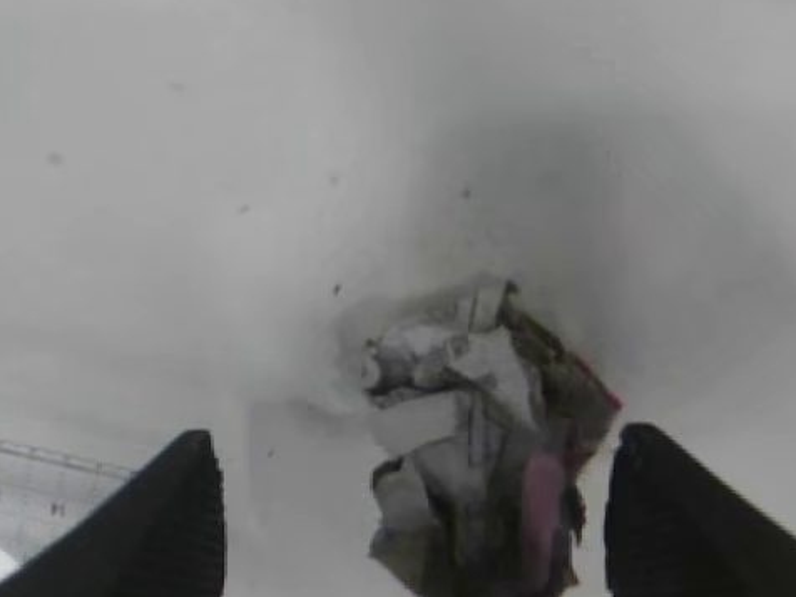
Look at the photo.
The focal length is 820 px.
- Depth of the crumpled printed paper wad near x=474, y=470 from the viewer?
(A) 10.4 centimeters
(B) 5.5 centimeters
(C) 19.6 centimeters
(D) 36.9 centimeters
- A
- Sideways distance, fingertips to the crumpled printed paper wad near x=474, y=470?
- 0.8 centimeters to the right
